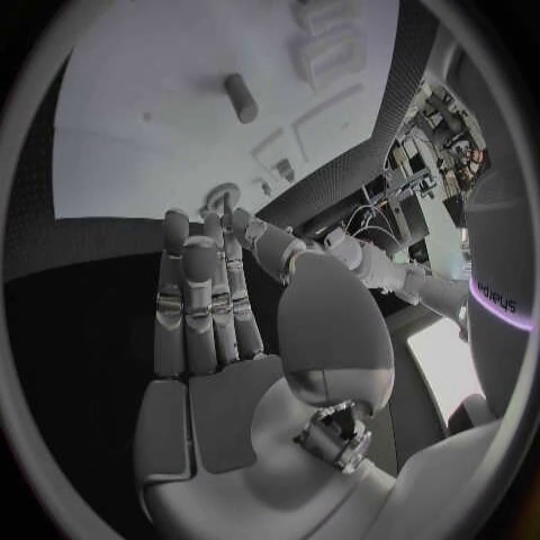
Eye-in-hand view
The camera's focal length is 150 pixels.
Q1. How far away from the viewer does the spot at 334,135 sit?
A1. 20.9 cm

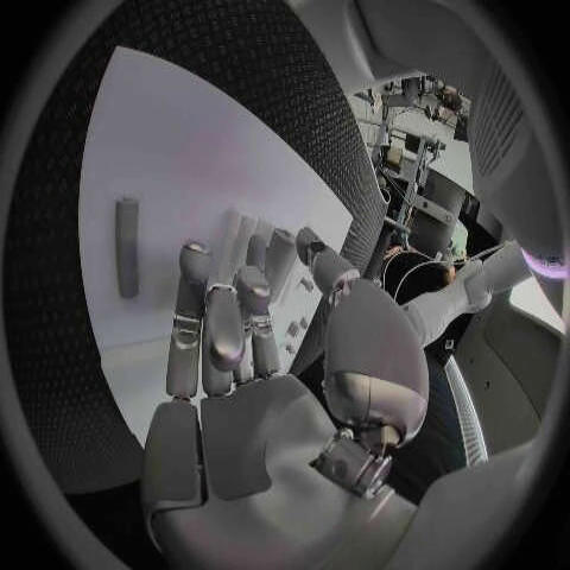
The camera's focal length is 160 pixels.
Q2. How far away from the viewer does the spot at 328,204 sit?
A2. 22.1 cm

